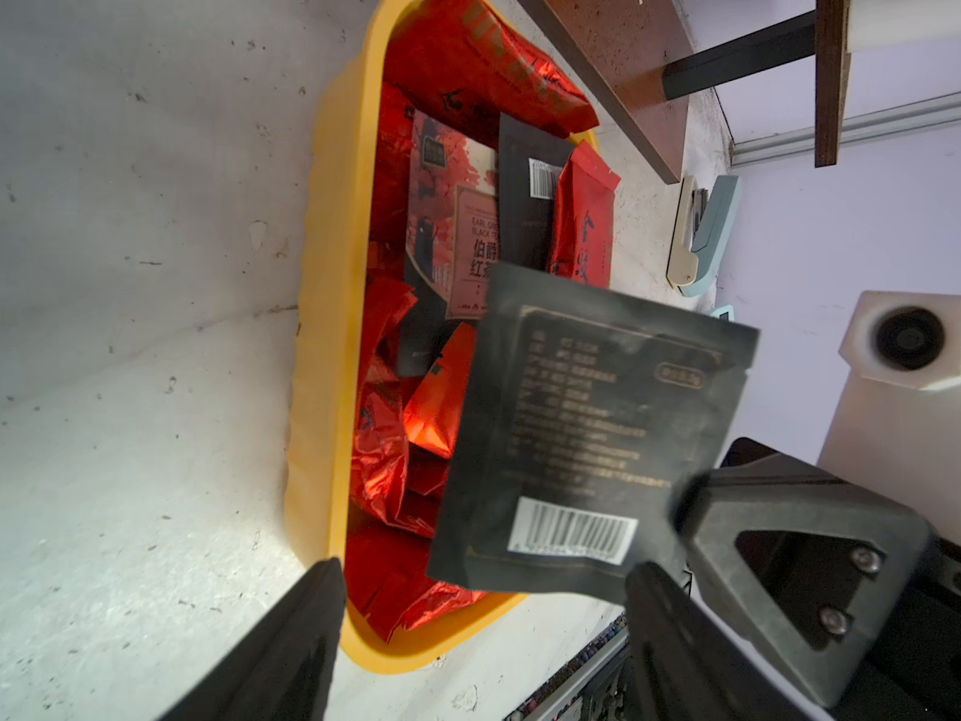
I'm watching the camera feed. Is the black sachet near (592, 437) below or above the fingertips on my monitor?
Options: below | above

above

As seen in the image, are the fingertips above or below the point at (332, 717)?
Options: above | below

above

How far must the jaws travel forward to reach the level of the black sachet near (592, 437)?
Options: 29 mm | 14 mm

29 mm

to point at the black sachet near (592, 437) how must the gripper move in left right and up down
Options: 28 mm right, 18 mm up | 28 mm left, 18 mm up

28 mm right, 18 mm up

